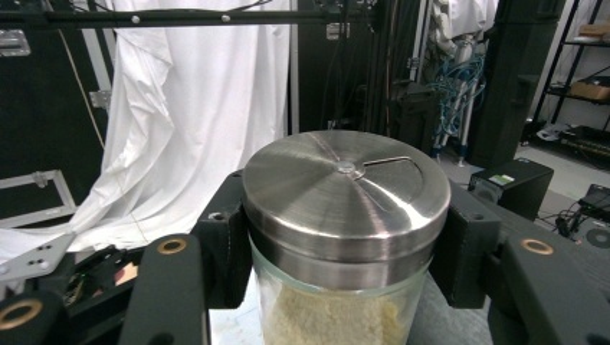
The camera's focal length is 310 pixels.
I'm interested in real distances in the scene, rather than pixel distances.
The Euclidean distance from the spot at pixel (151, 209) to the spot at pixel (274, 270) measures 178 centimeters.
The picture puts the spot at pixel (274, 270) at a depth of 7 centimeters.
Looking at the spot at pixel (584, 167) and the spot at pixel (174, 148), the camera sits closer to the spot at pixel (174, 148).
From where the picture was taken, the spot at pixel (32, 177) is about 146 centimeters away.
